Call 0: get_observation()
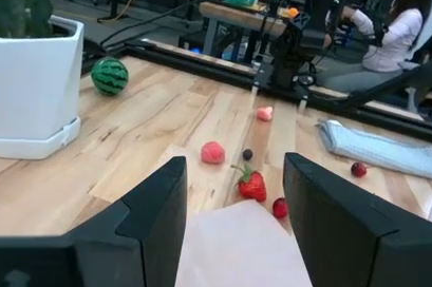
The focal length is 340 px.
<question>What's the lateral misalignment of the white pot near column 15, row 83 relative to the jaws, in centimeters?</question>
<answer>left 19.7</answer>
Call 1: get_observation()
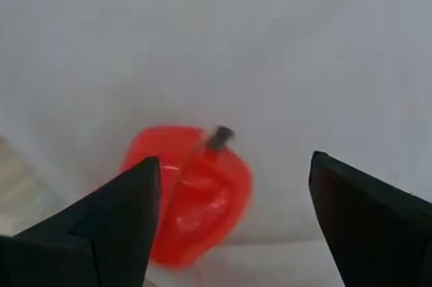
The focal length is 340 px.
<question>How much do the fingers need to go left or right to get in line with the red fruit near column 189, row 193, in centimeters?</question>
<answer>left 1.6</answer>
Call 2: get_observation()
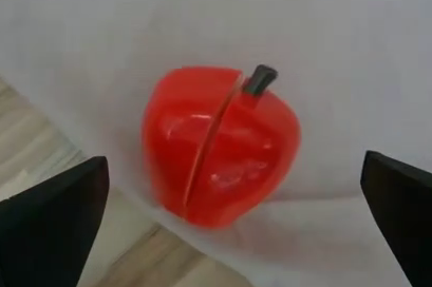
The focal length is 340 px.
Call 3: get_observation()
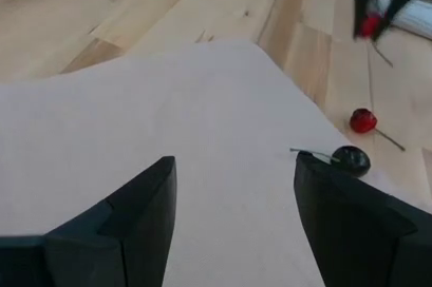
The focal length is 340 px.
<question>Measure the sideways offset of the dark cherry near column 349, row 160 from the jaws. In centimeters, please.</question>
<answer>right 9.1</answer>
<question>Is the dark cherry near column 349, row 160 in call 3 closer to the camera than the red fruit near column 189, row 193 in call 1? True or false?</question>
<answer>False</answer>
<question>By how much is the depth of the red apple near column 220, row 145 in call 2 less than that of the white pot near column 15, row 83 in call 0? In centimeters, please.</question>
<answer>21.8</answer>
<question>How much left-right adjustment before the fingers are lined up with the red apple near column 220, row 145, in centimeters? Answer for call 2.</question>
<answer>left 0.4</answer>
